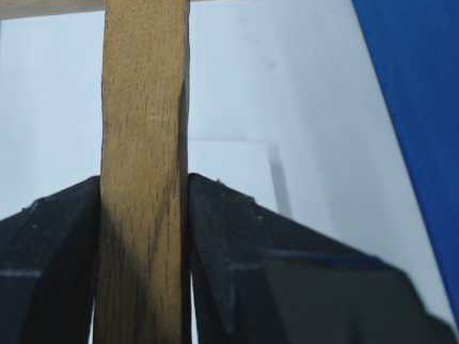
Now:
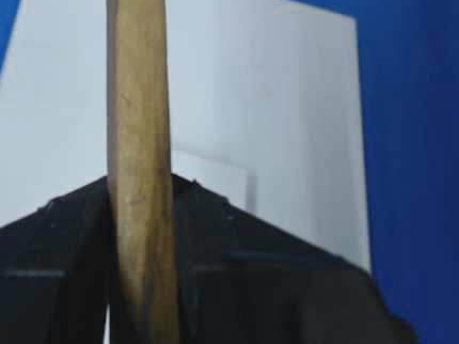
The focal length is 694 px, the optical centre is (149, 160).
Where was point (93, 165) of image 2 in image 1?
hidden
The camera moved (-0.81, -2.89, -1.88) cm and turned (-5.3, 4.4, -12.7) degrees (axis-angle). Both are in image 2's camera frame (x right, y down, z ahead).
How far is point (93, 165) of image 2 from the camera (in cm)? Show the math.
Same point in image 1: hidden, so can't triangulate
Estimated depth: about 37.2 cm
